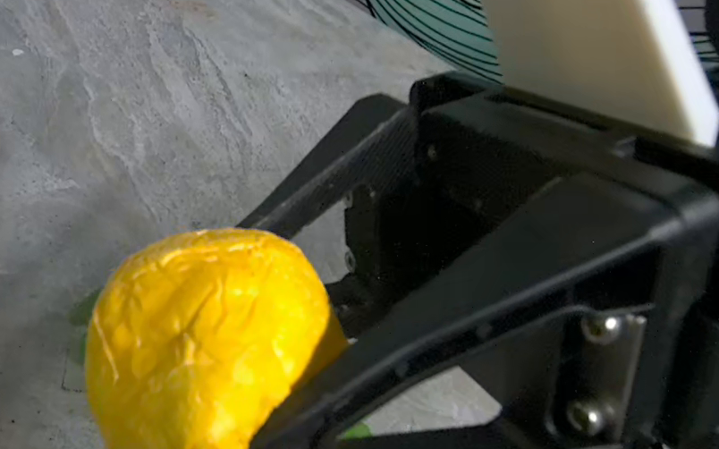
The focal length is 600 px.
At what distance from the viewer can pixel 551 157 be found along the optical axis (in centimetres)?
13.4

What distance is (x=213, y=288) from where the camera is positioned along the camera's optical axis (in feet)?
0.36

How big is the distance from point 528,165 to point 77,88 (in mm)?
410

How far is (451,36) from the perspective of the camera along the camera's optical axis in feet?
2.35

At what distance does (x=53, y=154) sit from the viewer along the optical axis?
398 mm

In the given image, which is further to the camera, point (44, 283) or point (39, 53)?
point (39, 53)

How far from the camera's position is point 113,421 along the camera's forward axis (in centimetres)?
10.5

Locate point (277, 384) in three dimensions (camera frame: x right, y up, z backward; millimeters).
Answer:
(-16, -27, -108)

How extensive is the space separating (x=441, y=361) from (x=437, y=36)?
65.1 centimetres

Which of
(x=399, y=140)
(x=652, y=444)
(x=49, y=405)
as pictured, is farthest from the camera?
(x=49, y=405)

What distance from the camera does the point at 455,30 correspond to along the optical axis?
71.1 centimetres

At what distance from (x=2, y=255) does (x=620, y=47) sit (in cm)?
34.5

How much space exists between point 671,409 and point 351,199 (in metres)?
0.09

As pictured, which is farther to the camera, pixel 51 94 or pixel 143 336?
pixel 51 94

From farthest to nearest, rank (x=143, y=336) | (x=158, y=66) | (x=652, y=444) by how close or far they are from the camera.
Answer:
(x=158, y=66) → (x=652, y=444) → (x=143, y=336)

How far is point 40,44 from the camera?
45.8cm

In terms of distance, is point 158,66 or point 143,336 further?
point 158,66

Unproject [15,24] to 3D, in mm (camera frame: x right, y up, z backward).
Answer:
(-287, 157, -460)

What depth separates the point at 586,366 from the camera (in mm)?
128

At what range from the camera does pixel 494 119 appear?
0.15 metres

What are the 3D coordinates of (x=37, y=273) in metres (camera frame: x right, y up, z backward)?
(-0.201, -0.028, -0.342)

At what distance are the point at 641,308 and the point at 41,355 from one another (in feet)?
1.01

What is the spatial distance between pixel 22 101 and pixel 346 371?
1.355ft
